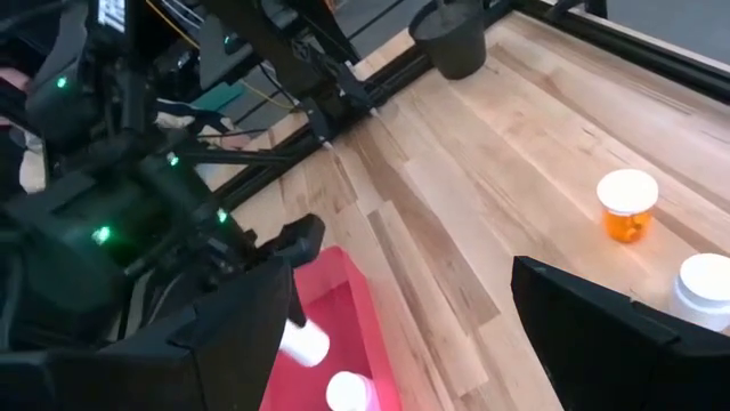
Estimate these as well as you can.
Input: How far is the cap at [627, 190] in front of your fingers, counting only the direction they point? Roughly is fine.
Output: 8 inches
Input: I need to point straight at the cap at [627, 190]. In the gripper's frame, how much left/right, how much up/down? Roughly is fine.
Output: 9 inches right and 2 inches down
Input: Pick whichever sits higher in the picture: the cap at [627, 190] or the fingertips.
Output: the cap at [627, 190]
